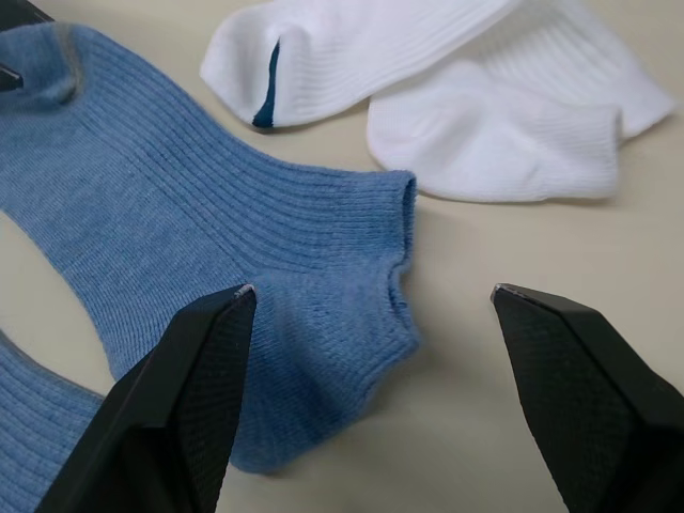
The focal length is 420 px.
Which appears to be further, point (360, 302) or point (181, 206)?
point (181, 206)

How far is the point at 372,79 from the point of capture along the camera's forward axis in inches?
6.06

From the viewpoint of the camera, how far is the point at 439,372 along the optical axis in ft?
0.316

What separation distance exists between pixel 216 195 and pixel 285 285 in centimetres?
4.5

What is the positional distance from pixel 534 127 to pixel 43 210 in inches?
6.76

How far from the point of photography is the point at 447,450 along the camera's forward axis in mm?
90

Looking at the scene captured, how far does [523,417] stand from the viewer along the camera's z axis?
89mm

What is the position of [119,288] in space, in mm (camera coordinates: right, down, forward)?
(-69, 10, 129)

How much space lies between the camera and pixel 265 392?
10.3 cm

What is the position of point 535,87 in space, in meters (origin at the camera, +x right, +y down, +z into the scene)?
(0.068, -0.058, 0.144)

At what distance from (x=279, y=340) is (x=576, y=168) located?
0.101 metres

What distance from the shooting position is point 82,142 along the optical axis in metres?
0.163

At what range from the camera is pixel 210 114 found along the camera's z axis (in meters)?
0.155

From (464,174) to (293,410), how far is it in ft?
0.278

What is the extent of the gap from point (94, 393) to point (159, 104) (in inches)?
4.19

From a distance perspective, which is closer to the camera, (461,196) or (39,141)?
(461,196)

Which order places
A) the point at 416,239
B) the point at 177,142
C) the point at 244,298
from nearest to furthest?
the point at 244,298 → the point at 416,239 → the point at 177,142

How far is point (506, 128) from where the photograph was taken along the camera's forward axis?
0.136m

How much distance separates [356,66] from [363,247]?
0.258 ft

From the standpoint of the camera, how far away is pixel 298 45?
0.167 m

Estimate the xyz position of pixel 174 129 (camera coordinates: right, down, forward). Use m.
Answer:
(-0.061, -0.046, 0.153)

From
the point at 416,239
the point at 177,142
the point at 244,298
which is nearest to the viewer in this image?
the point at 244,298
